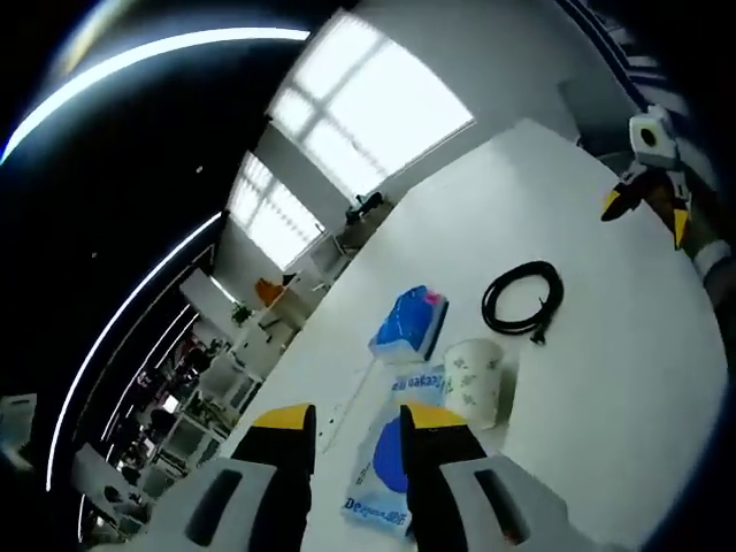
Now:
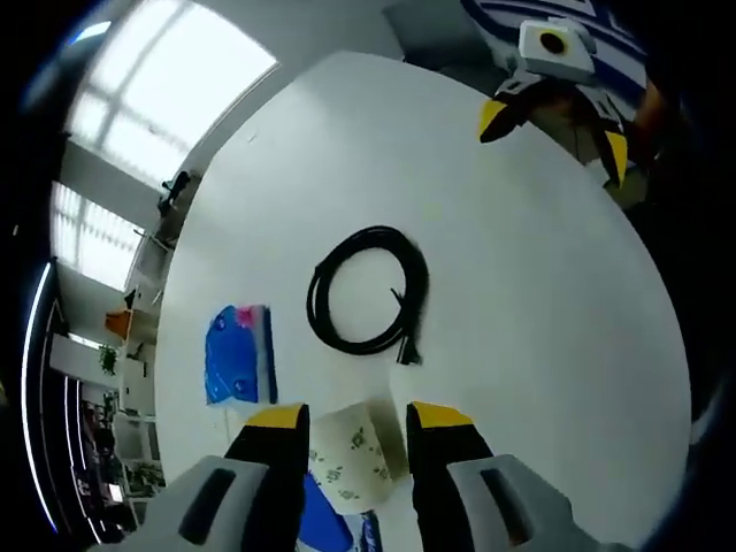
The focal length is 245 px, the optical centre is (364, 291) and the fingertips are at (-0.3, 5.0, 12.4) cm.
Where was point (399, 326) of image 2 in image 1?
[537, 320]
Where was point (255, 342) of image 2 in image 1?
[433, 314]
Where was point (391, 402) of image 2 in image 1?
[517, 365]
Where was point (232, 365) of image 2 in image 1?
[411, 321]
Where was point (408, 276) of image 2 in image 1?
[551, 292]
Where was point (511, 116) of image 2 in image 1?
[624, 202]
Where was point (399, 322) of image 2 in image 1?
[537, 316]
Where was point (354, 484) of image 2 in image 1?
[478, 392]
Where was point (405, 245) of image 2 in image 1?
[554, 275]
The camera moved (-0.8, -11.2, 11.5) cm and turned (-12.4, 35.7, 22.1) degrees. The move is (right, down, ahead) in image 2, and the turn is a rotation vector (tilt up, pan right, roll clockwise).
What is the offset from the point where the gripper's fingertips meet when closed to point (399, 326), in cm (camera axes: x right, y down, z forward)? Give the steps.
Match in image 1: (537, 320)
Lens distortion: too large to triangulate
Estimated depth ≈ 20.9 cm
Right of the camera = (x - centre x) · depth / focal length = (399 - 364) · 20.9 / 245 = 3.0 cm
Down from the camera = (y - centre y) · depth / focal length = (326 - 291) · 20.9 / 245 = 3.0 cm
Offset = (right, down, depth) - fingertips = (3.0, 3.0, 20.9) - (-0.3, 5.0, 12.4) = (3.3, -2.0, 8.5) cm
Between the fingers? no
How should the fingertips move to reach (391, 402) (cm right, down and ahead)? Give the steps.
Match in image 1: (517, 365)
Lens distortion: large, but it mostly cancels out here
With the camera's turn undone = (517, 365) rotated by (12.4, -35.7, -22.1) degrees = (353, 278)
Shift in y = 278 - 402 = -124 px
Pixels from centre = 278 - 291 = -13 px
Depth = (focal length · move down - pixels from centre · move ahead) / shift = (245 · (-11.2) - (-13) · 11.5) / (-124) = (-2744 - (-149.5)) / (-124) = -2594.5 / (-124) = 20.9 cm
Right of the camera ≈ 2.6 cm
Down from the camera ≈ 10.3 cm
Offset = (right, down, depth) - fingertips = (2.6, 10.3, 20.9) - (-0.3, 5.0, 12.4) = (2.9, 5.3, 8.5) cm
Between the fingers? no
